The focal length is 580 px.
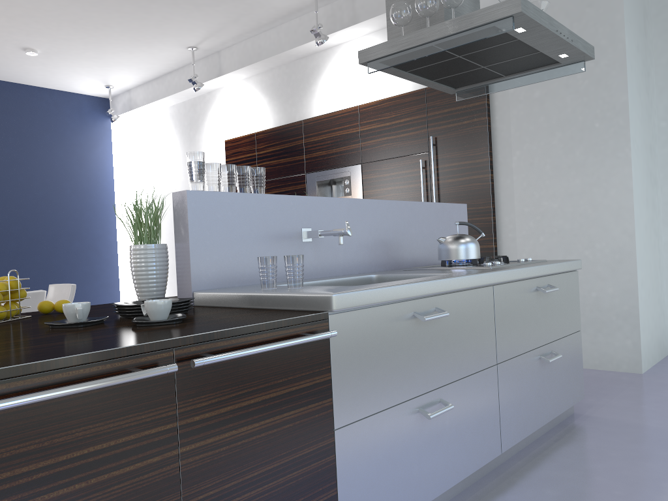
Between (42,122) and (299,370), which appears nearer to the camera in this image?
(299,370)

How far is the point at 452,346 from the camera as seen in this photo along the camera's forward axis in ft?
7.54

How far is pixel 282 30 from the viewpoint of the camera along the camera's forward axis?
20.5 ft

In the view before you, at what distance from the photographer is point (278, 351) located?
5.25ft

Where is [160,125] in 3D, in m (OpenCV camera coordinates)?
(-2.53, -1.82, 8.43)

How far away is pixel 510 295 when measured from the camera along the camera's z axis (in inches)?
107

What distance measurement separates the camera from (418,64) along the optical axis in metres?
3.21

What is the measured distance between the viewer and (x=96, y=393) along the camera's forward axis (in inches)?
47.7

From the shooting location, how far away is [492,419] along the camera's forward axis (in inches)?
99.7

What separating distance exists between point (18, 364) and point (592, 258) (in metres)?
4.29

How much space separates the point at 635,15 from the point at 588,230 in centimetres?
173

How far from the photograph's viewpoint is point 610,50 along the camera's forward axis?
4.36 metres

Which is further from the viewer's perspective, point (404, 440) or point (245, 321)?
point (404, 440)

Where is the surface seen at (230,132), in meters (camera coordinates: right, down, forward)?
(-1.32, -1.50, 7.37)

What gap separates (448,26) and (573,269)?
5.01ft

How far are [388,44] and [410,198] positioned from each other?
2647 mm

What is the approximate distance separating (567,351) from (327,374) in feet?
6.56

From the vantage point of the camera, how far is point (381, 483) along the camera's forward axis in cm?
193

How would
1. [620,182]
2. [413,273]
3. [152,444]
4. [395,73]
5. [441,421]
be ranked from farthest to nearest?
1. [620,182]
2. [395,73]
3. [413,273]
4. [441,421]
5. [152,444]

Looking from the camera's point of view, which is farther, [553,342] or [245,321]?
[553,342]

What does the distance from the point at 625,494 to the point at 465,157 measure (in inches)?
131

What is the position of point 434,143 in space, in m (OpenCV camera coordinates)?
(0.92, -0.99, 5.33)

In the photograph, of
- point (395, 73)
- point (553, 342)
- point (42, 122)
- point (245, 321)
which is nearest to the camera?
point (245, 321)
